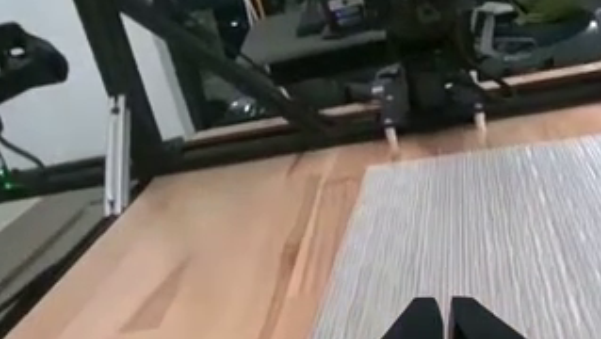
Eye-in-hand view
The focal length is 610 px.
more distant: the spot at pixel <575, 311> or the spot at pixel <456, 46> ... The spot at pixel <456, 46>
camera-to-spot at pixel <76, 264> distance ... 61.4cm
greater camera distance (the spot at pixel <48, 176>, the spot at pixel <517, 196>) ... The spot at pixel <48, 176>
